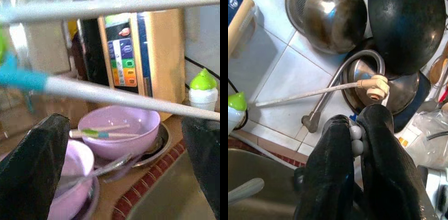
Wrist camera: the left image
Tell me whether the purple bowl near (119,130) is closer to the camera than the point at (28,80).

No.

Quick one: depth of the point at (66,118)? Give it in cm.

9.6 centimetres.

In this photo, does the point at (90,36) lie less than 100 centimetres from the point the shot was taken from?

Yes.

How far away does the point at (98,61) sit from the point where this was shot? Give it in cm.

44.3 centimetres.

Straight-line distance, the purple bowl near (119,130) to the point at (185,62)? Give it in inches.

9.9 inches.

